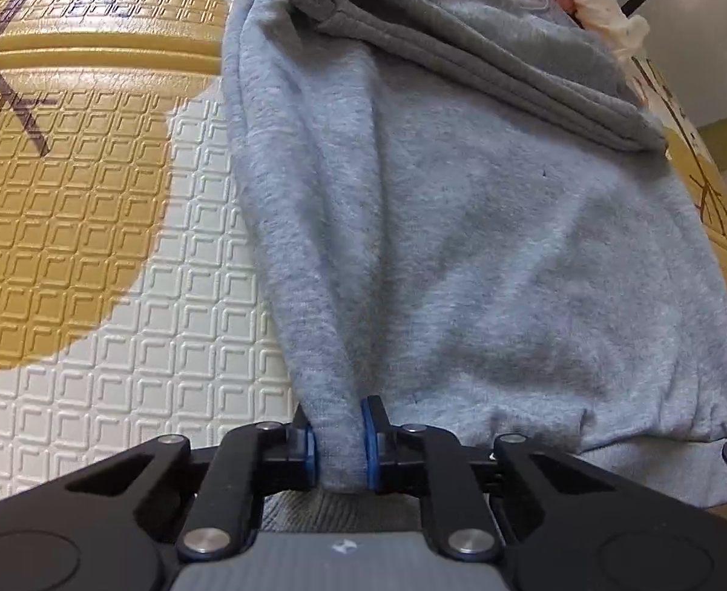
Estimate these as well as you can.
Does the patterned play mat at 38,234 or the grey sweatshirt at 462,234 sit farther from the camera? The grey sweatshirt.
Does the spot at 521,82 or the spot at 474,388 sit farther from the camera? The spot at 521,82.
Does the spot at 660,217 or the spot at 22,366 sit farther from the camera? The spot at 660,217.
Is the camera more than 18 inches away from the spot at 375,372? True or false? False.
what is distance of the spot at 25,254 to the camera
A rough figure will do. 6 inches.
Estimate how far from the lens the spot at 371,326 is. A rough figure will do. 8 inches.
how far is the grey sweatshirt at 462,234 from the spot at 660,217 in real life
A rough figure will do. 10 inches.
